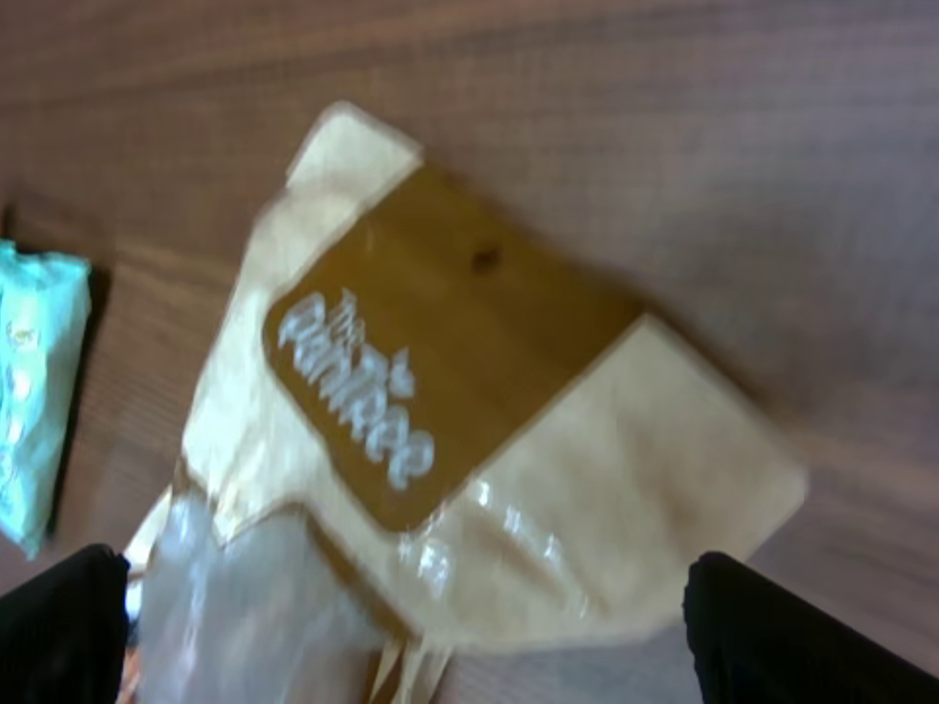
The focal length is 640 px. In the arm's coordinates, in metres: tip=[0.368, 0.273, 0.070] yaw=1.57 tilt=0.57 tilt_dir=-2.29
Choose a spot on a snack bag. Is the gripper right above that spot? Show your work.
Snack bag: pixel (452, 397)
Where the gripper would land: (475, 535)
Gap right in the picture ≈ -0.008 m
Gap up in the picture ≈ 0.023 m
Picture right, in the arm's axes = (cos(yaw), sin(yaw)) = (cos(1.57), sin(1.57)) = (0.001, 1.000)
Picture up, in the arm's axes = (-sin(yaw), cos(yaw)) = (-1.000, 0.001)
Move = gap right · picture right + gap up · picture up = -0.008 · (0.001, 1.000) + 0.023 · (-1.000, 0.001) = (-0.023, -0.008) m
New position = tip + move = (0.368, 0.273) + (-0.023, -0.008) = (0.345, 0.265) m
Length of the move = √((-0.023)² + (-0.008)²) = 0.024 m
Lined up (within 0.02 m)? 0.024 ≥ 0.02, so no
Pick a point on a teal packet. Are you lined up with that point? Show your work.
Teal packet: pixel (8, 300)
Where the gripper would land: (475, 535)
Gap right in the picture ≈ -0.187 m
Gap up in the picture ≈ 0.042 m
Picture right, in the arm's axes = (cos(yaw), sin(yaw)) = (cos(1.57), sin(1.57)) = (0.001, 1.000)
Picture up, in the arm's axes = (-sin(yaw), cos(yaw)) = (-1.000, 0.001)
Move = gap right · picture right + gap up · picture up = -0.187 · (0.001, 1.000) + 0.042 · (-1.000, 0.001) = (-0.042, -0.187) m
New position = tip + move = (0.368, 0.273) + (-0.042, -0.187) = (0.326, 0.086) m
Length of the move = √((-0.042)² + (-0.187)²) = 0.192 m
Lined up (within 0.02 m)? 0.192 ≥ 0.02, so no
